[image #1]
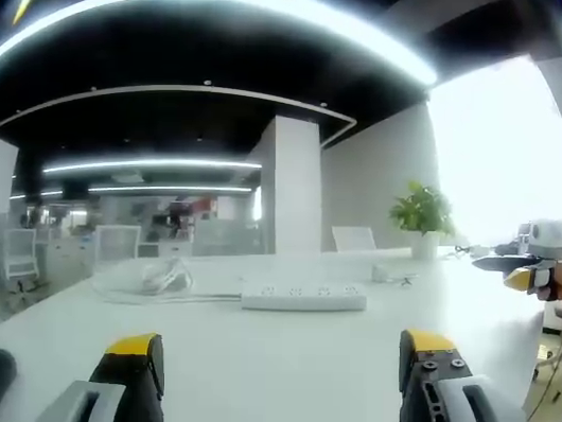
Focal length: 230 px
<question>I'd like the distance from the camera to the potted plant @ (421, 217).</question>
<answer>~82 centimetres</answer>
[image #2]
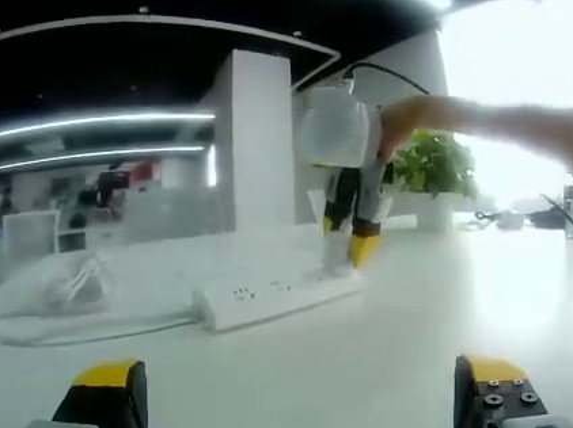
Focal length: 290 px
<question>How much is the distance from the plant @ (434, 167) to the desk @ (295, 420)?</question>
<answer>~86 centimetres</answer>
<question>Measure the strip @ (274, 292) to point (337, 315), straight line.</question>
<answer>~7 centimetres</answer>
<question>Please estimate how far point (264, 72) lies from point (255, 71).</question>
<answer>~9 centimetres</answer>
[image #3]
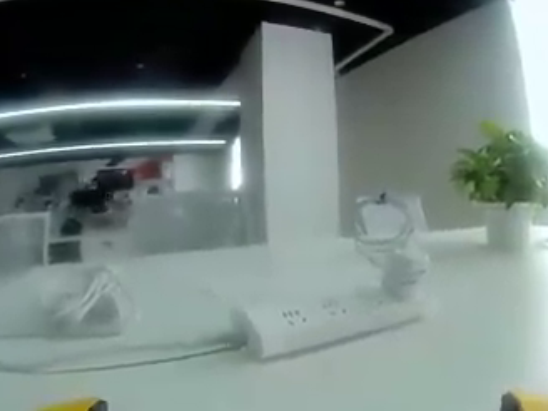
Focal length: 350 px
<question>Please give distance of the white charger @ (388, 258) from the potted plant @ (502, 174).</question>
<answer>~64 centimetres</answer>
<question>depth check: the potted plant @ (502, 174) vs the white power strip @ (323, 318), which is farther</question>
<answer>the potted plant</answer>
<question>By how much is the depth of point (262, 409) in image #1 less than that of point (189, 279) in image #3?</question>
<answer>43 centimetres</answer>
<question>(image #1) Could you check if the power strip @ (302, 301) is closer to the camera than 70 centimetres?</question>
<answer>yes</answer>
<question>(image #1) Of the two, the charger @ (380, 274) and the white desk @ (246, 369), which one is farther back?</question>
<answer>the charger</answer>
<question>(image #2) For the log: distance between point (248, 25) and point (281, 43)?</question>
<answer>~46 centimetres</answer>
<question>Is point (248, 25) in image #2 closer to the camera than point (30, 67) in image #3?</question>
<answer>yes</answer>
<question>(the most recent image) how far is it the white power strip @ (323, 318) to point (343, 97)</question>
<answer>~316 centimetres</answer>
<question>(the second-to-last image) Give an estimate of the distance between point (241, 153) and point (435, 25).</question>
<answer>~209 centimetres</answer>
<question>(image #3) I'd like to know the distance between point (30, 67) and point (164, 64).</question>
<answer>~155 centimetres</answer>
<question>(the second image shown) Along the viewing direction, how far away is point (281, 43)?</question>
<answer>~261 centimetres</answer>
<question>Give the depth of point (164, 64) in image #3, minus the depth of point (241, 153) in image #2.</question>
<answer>69 centimetres</answer>
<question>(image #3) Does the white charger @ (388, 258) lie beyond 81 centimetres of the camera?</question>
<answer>no</answer>
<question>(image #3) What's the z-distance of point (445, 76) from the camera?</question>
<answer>~200 centimetres</answer>
